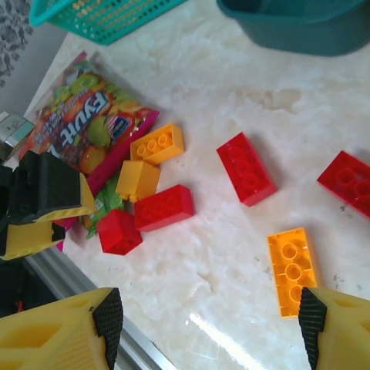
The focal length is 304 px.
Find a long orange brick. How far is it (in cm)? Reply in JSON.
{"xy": [292, 270], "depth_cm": 23.4}
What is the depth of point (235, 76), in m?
0.345
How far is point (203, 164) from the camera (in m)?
0.332
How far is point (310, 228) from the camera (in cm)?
25.5
